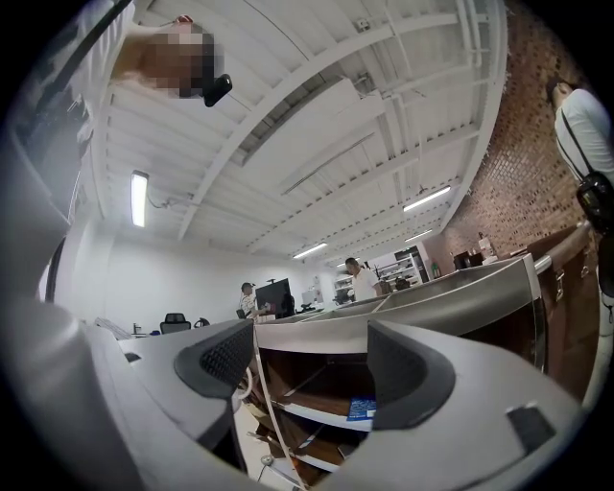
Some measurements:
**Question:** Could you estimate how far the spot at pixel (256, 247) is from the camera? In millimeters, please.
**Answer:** Approx. 3939 millimeters.

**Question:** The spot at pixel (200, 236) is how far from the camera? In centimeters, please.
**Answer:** Approx. 303.8 centimeters.

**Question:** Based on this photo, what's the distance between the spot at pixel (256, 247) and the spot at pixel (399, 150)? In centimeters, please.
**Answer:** Approx. 395.4 centimeters.

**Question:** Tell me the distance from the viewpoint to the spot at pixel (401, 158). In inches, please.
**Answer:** Approx. 79.5 inches.

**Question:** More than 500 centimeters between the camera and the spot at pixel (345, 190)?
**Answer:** No.

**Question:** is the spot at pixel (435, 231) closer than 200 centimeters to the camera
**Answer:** No.

